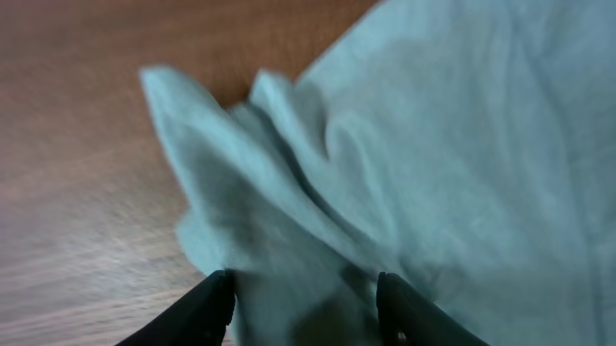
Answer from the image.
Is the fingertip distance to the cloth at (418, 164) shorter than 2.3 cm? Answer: No.
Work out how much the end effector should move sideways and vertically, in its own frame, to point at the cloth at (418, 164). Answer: Right 4.0 cm and up 2.7 cm.
